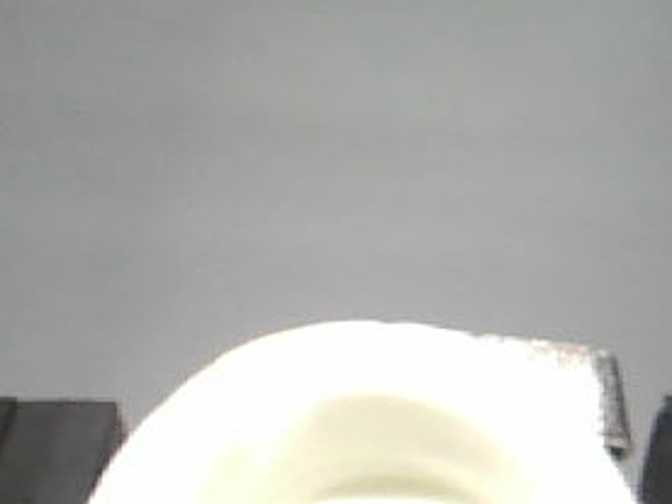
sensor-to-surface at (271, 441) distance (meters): 0.11
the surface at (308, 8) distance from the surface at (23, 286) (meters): 0.77
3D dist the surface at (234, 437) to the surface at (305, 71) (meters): 1.89
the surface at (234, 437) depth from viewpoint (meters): 0.11
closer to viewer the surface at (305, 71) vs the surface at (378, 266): surface at (378, 266)
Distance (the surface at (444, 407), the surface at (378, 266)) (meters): 1.54
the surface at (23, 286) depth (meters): 1.62
